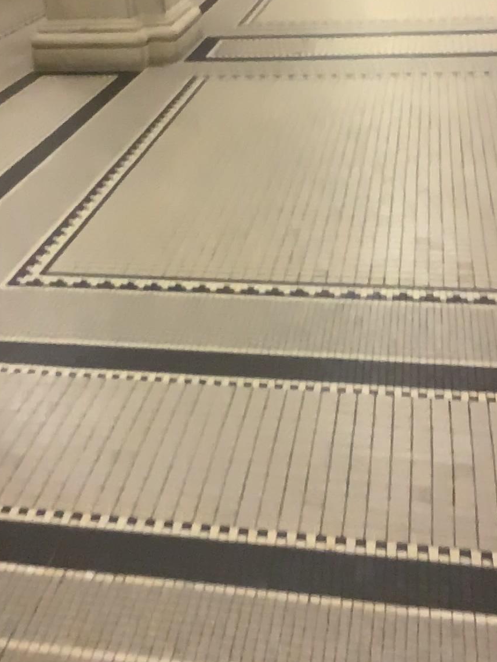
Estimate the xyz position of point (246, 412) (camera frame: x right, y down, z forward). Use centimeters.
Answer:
(-1, 20, 231)

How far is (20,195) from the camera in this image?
12.0 feet

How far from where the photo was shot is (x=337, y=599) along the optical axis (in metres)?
1.79

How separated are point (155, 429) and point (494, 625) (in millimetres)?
895

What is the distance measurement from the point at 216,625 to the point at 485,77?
3760 mm

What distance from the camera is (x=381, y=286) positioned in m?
2.85

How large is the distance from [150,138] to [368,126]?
39.2 inches

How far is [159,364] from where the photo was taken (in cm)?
252

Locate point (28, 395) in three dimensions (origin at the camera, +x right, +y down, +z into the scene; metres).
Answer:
(-0.57, 0.16, 2.42)

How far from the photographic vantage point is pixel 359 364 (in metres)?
2.47

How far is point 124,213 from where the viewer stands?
3438mm

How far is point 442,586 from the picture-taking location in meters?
1.80

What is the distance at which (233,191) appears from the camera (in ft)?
11.7

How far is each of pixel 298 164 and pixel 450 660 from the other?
2.47 m

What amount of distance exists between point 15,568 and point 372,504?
73 cm

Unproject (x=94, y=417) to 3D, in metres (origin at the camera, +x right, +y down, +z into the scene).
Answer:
(-0.38, 0.21, 2.32)

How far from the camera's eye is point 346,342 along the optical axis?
2.57 meters
